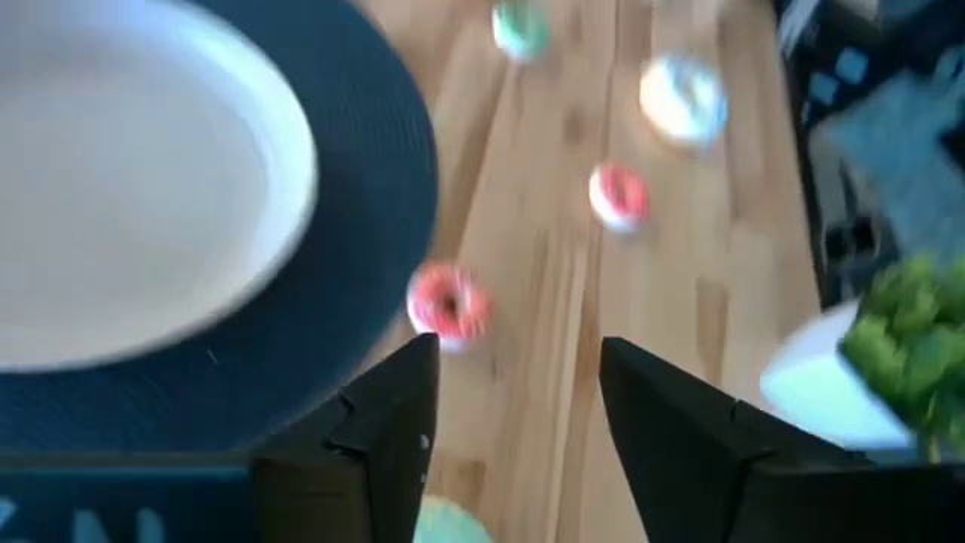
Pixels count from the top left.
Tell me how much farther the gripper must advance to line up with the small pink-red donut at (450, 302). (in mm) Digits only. 154
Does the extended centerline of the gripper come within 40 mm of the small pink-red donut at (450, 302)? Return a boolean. False
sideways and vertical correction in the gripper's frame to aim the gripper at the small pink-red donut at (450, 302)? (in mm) left: 31, down: 51
